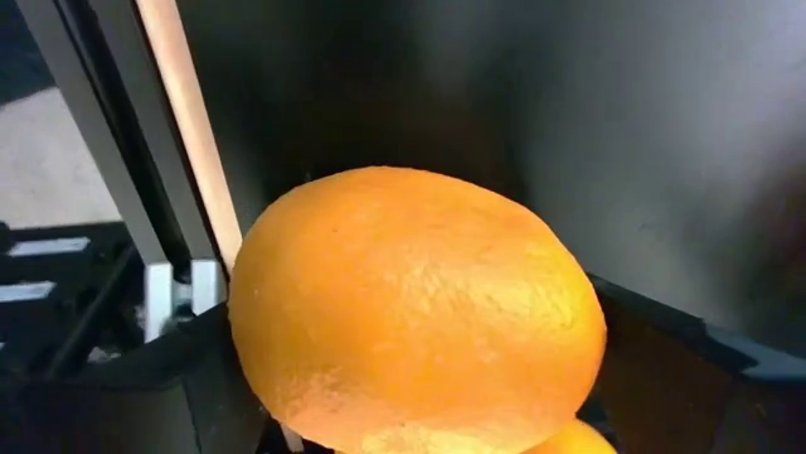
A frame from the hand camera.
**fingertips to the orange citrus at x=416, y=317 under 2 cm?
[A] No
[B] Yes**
A

